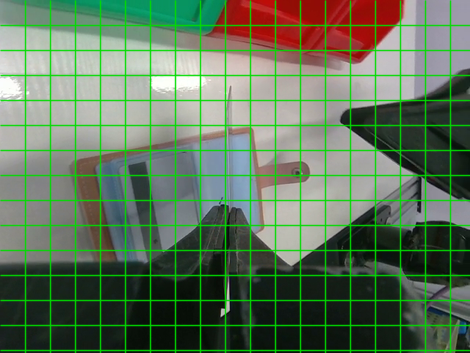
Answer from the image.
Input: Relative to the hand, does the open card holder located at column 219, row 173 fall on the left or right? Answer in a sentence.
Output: With respect to the fingers, the open card holder located at column 219, row 173 is located on the left.
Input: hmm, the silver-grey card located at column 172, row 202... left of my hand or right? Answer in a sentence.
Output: Compared with the jaws, the silver-grey card located at column 172, row 202 is off to the left.
